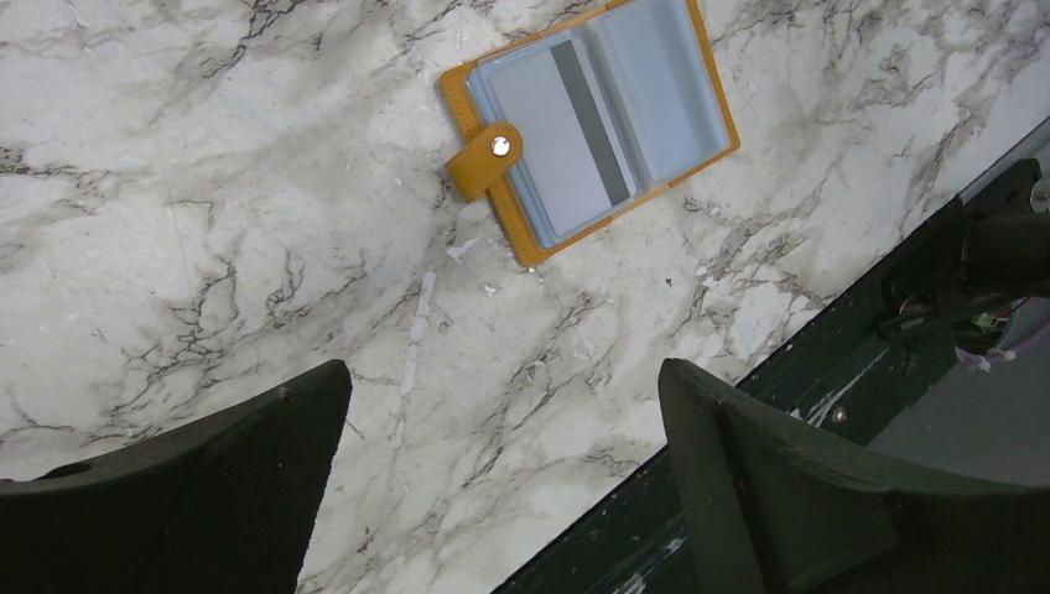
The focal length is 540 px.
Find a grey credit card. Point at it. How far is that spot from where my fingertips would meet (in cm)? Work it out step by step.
Where the fingertips would meet: pixel (503, 370), depth: about 14.9 cm
Grey credit card: pixel (545, 83), depth: about 26.3 cm
Forward = object depth - fingertip depth = 26.3 - 14.9 = 11.4 cm
Right of the fingertips: about 1.5 cm
Down from the fingertips: about -12.7 cm
Straight-line distance = sqrt(forward^2 + right^2 + down^2) = sqrt(11.4^2 + 1.5^2 + (-12.7)^2) = 17.1 cm
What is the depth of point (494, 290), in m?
0.280
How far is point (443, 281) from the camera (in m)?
0.269
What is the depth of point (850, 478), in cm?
6.8
